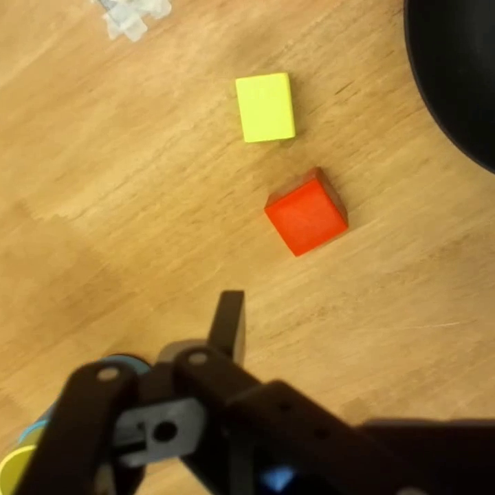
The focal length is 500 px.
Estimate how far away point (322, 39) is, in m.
0.280
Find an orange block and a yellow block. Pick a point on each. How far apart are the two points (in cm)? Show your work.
Orange block: pixel (306, 212), depth: about 28.9 cm
Yellow block: pixel (264, 90), depth: about 26.6 cm
Gap in the image plane: about 6.7 cm
Depth gap = 28.9 - 26.6 = 2.3 cm
Straight-line distance = sqrt(gap in the image plane^2 + depth gap^2) = sqrt(6.7^2 + 2.3^2) = 7.1 cm
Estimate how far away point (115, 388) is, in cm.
10.2
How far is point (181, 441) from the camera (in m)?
0.116
